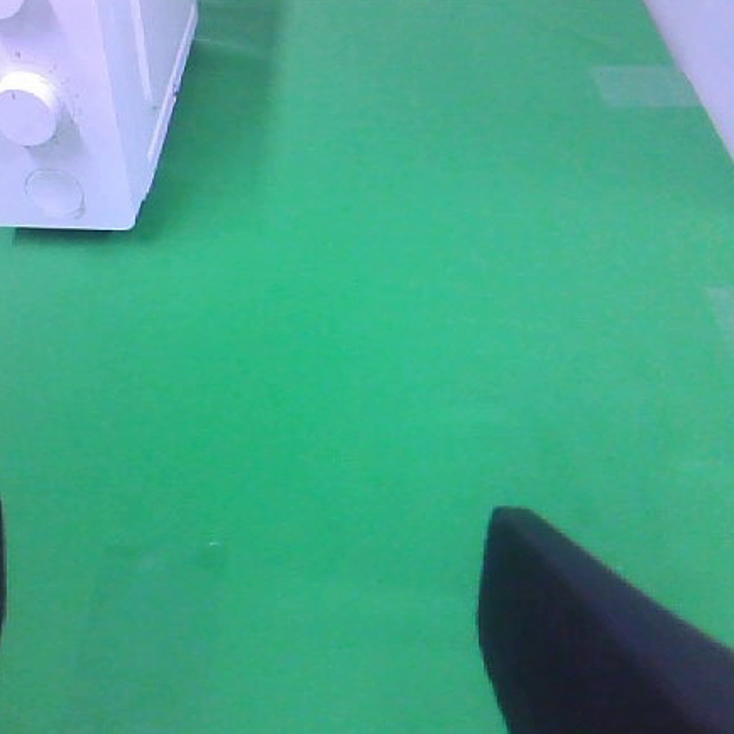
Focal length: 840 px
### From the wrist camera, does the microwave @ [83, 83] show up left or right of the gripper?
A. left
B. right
A

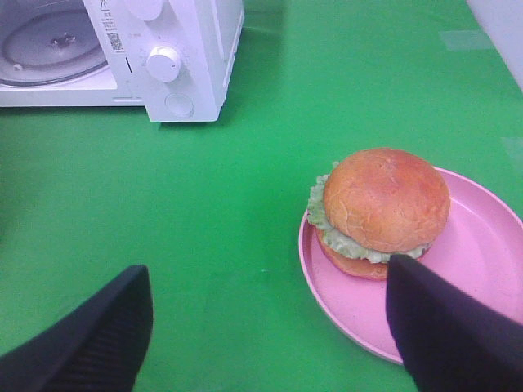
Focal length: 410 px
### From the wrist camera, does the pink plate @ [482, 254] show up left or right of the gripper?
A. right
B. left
A

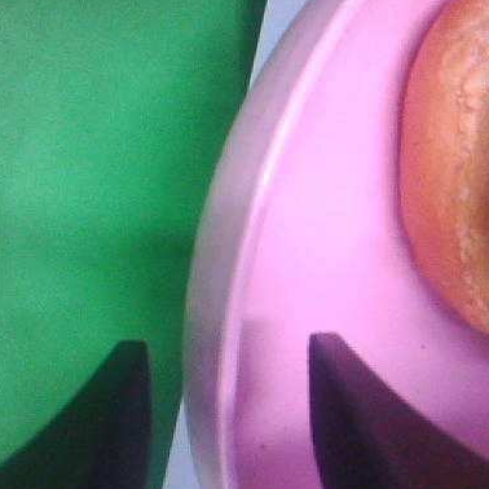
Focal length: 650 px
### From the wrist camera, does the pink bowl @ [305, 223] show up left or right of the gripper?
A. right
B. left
A

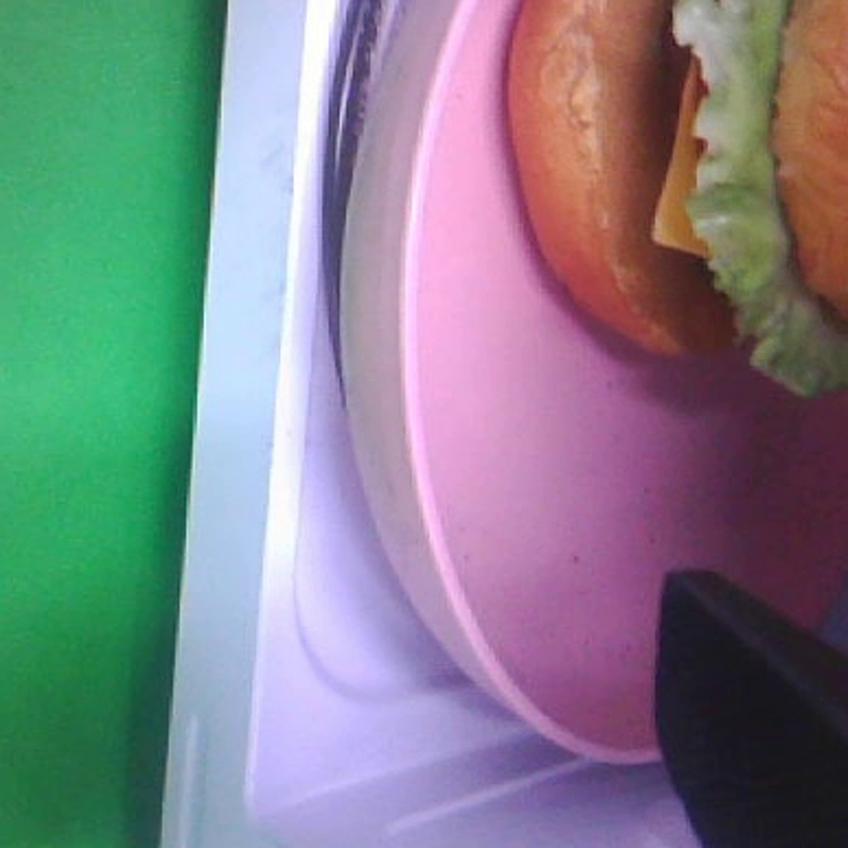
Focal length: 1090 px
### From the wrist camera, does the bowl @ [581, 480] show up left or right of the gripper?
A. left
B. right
B

